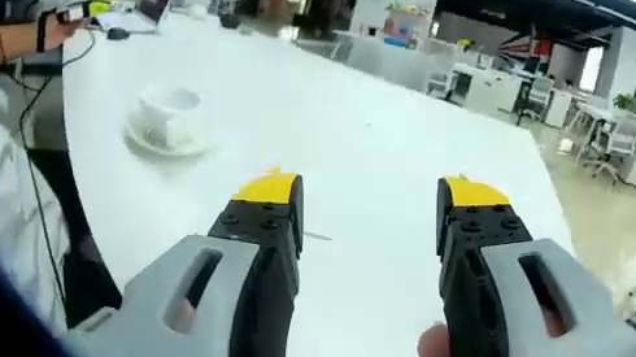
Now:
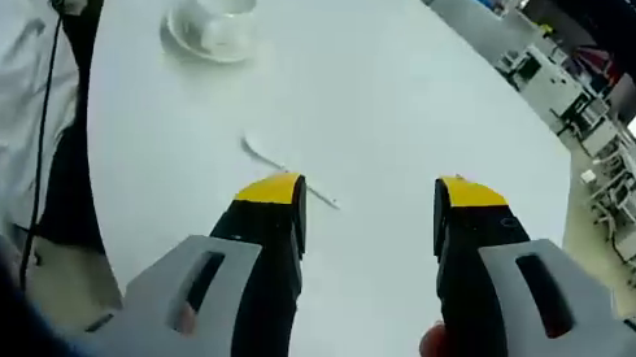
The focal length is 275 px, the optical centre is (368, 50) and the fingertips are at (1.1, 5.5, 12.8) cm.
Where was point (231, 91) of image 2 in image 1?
[203, 177]
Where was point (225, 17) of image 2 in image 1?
[180, 114]
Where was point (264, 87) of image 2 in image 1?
[231, 167]
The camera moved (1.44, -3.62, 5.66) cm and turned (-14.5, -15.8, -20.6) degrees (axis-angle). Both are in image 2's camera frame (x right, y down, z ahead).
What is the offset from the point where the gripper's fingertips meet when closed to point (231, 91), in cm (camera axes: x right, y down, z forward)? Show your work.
In image 1: (203, 177)
Lens distortion: too large to triangulate
Depth by eye ~ 30.8 cm
Right of the camera ~ -17.0 cm
Down from the camera ~ 5.1 cm
Offset = (right, down, depth) - fingertips = (-17.0, 5.1, 30.8) - (1.1, 5.5, 12.8) = (-18.1, -0.4, 18.0) cm
Would closing now pinch that exact spot? no
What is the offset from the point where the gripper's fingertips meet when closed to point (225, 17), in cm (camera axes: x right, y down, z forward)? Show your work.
In image 1: (180, 114)
Lens distortion: too large to triangulate
Depth by eye ~ 29.7 cm
Right of the camera ~ -17.3 cm
Down from the camera ~ -3.9 cm
Offset = (right, down, depth) - fingertips = (-17.3, -3.9, 29.7) - (1.1, 5.5, 12.8) = (-18.4, -9.4, 16.9) cm
Would closing now pinch that exact spot? no
